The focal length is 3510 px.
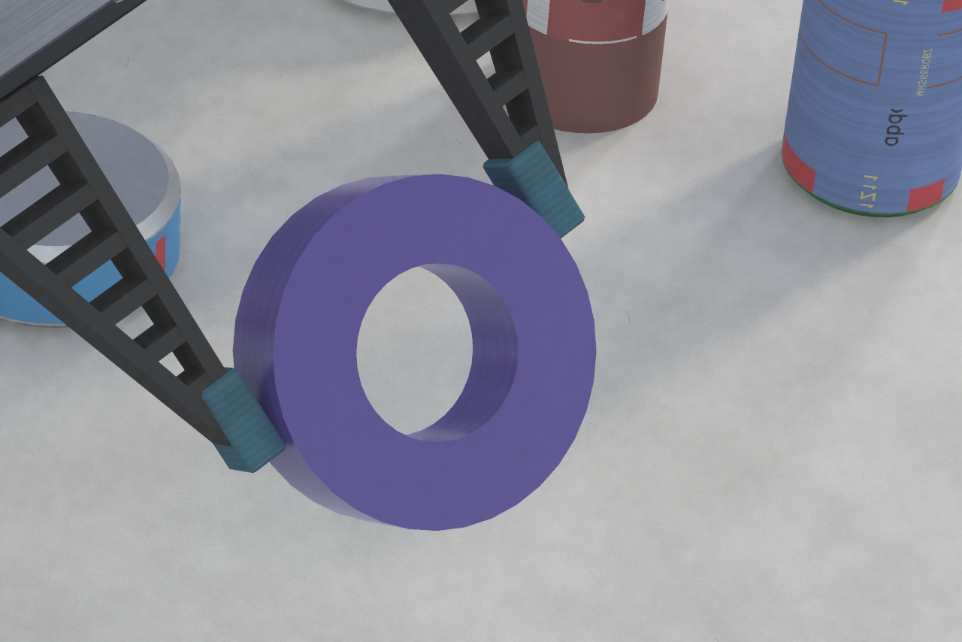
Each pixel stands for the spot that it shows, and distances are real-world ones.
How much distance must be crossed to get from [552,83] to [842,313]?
0.474 feet

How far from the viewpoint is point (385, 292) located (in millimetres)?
1213

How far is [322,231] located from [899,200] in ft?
2.178

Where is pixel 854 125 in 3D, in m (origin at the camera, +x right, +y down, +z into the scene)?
(0.132, -0.069, 1.238)

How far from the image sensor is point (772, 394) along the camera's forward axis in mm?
1183

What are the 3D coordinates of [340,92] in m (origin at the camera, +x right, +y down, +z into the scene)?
(-0.052, -0.085, 1.304)

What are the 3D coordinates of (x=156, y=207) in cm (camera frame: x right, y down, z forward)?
(-11.0, -3.8, 118.4)

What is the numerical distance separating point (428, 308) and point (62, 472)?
0.150 m

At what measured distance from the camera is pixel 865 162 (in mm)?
1245

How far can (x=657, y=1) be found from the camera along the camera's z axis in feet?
4.170

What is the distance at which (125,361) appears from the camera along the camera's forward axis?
0.609m

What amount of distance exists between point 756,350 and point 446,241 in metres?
0.583

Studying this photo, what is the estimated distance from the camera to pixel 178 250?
1208mm

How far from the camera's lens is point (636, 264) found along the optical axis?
4.048 feet

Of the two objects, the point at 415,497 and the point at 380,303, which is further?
the point at 380,303

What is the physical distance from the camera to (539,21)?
1.270 meters

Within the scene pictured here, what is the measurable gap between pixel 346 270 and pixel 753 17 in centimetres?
76.1

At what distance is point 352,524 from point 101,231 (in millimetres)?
516

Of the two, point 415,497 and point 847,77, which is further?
point 847,77

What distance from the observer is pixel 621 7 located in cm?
126.1

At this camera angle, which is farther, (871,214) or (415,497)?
(871,214)
